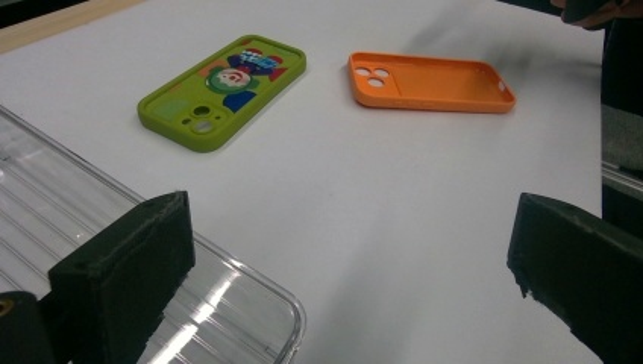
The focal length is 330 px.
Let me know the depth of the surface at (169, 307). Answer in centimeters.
16.9 centimeters.

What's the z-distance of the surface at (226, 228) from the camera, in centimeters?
The depth is 20.3 centimeters.

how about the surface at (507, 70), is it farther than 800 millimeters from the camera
no

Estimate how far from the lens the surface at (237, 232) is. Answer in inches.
I'd estimate 7.9 inches.

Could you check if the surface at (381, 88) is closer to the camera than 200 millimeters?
no

